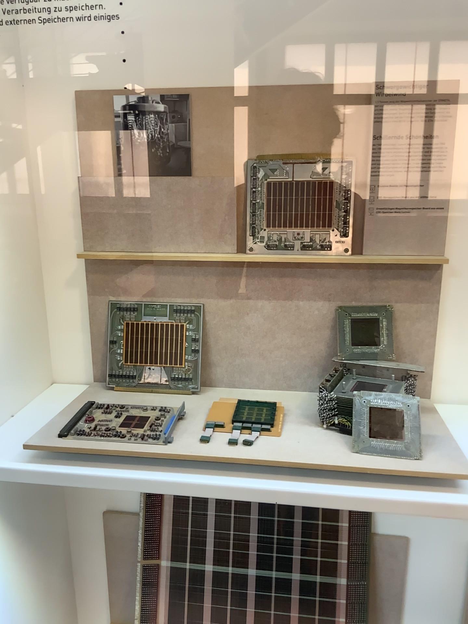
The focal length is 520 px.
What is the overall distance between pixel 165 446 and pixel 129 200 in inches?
18.9

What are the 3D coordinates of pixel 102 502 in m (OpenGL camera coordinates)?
(-0.32, -0.48, -1.26)

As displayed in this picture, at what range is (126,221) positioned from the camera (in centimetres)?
106

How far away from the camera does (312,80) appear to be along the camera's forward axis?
996mm

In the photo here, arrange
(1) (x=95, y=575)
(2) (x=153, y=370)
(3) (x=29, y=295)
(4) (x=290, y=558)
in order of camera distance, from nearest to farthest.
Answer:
(2) (x=153, y=370)
(3) (x=29, y=295)
(4) (x=290, y=558)
(1) (x=95, y=575)

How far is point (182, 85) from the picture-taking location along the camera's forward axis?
1011 millimetres

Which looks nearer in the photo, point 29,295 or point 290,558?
point 29,295

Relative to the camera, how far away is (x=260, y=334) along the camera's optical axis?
103cm

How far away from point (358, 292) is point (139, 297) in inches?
15.8

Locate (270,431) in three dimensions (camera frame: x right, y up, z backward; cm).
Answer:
(6, -21, -86)

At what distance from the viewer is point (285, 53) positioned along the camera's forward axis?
0.96m

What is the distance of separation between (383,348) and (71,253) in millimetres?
678

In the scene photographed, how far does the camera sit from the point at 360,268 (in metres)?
0.93

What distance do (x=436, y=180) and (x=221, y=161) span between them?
0.40 metres

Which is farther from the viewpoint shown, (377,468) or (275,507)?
(275,507)

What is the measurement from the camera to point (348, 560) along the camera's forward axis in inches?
45.3

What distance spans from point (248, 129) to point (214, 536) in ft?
2.94

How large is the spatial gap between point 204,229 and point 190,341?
0.22 metres

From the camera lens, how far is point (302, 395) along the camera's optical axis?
1.03m

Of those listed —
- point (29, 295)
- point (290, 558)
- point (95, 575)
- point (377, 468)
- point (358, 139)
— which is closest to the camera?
point (377, 468)

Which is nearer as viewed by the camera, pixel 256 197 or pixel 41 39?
pixel 256 197

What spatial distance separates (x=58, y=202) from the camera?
3.67 feet

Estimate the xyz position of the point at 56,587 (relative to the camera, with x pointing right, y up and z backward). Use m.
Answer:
(-0.43, -0.68, -1.26)
